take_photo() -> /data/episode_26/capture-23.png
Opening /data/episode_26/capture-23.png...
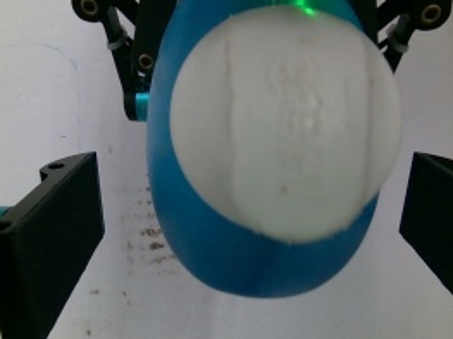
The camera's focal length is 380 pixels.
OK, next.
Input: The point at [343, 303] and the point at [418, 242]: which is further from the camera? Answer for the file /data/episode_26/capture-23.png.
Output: the point at [343, 303]
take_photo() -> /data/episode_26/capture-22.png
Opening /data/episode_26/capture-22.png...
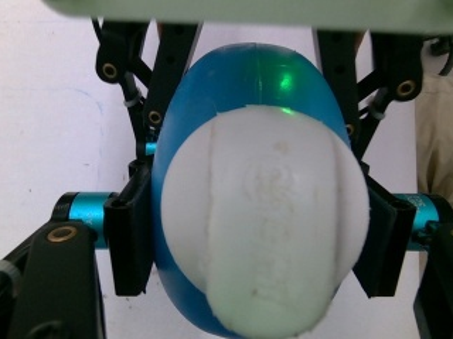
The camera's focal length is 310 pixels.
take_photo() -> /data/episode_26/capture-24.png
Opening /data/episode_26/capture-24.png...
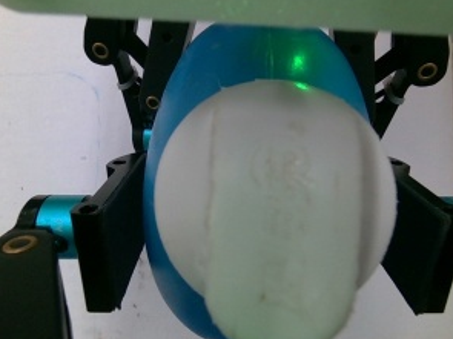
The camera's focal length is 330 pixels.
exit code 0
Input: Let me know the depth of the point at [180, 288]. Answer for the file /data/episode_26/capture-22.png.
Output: around 85mm
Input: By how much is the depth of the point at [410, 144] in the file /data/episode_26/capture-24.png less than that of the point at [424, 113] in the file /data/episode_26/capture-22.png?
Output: 132mm
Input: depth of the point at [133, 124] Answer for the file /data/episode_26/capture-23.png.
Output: around 292mm
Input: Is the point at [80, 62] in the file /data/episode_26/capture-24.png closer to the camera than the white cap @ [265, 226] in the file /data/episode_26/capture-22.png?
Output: no
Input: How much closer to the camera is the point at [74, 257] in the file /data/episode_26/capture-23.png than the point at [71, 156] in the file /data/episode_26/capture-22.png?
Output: 205mm
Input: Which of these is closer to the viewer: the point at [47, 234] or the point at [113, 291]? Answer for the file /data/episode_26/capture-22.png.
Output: the point at [47, 234]
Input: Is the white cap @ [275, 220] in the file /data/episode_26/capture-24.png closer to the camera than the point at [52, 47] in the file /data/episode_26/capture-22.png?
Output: yes
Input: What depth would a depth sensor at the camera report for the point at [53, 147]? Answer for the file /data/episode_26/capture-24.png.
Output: around 288mm
